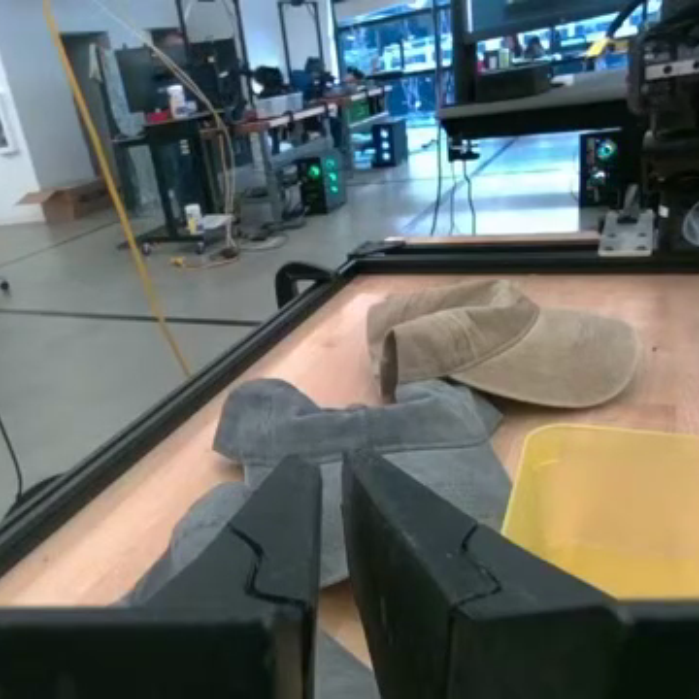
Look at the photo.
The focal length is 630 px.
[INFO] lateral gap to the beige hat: Right: 13.9cm.
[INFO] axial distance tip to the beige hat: 34.7cm.
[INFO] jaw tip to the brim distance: 42.0cm.
